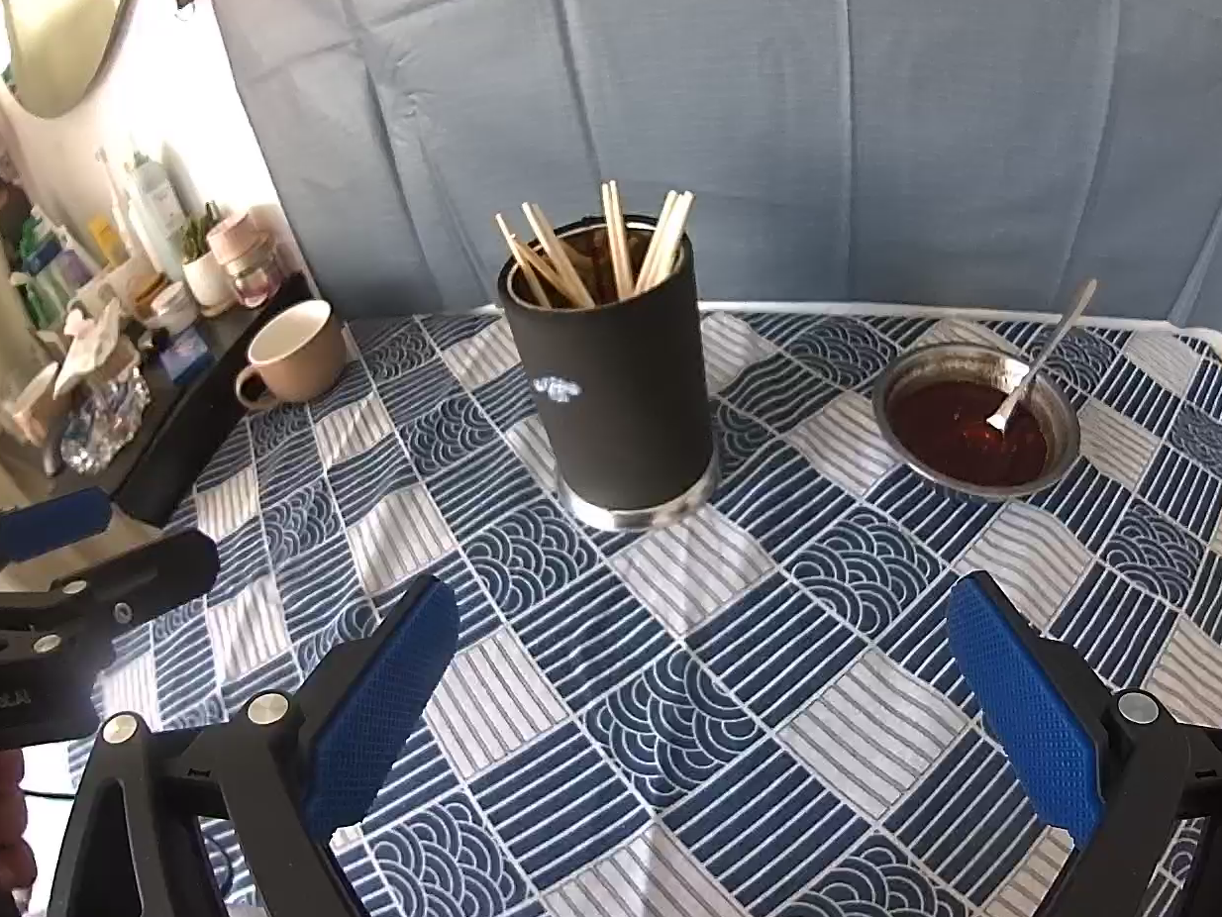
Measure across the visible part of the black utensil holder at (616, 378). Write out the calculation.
True size: about 9.8 cm
Opposite edges: (533, 398), (704, 378)
Size in pixels = sqrt((704 - 533)^2 + (398 - 378)^2) = 172 px
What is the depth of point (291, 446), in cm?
46.6
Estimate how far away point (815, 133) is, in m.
0.415
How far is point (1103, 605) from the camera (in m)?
0.294
